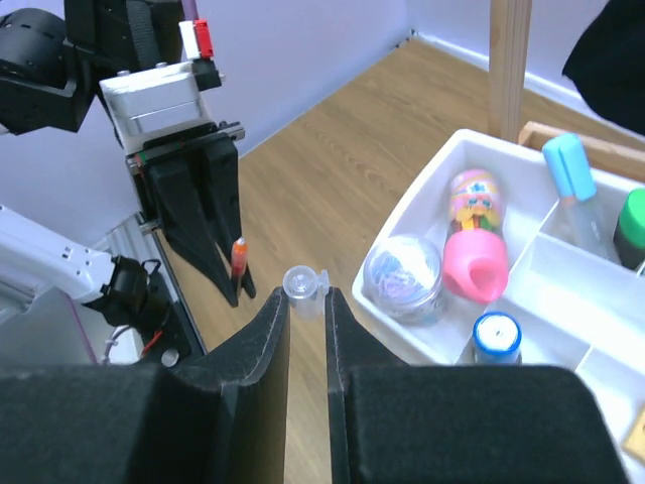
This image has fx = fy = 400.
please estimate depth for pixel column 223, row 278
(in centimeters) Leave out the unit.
30
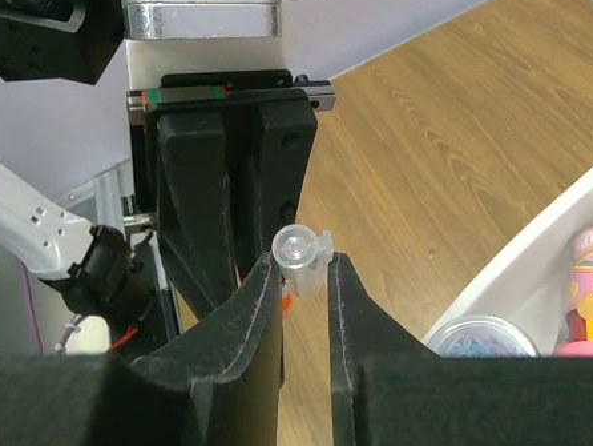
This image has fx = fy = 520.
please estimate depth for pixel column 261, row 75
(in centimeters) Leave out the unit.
20
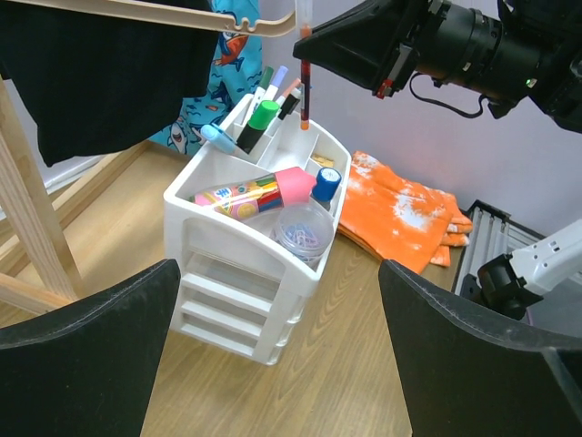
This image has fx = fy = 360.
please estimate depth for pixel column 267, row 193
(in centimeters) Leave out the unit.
36
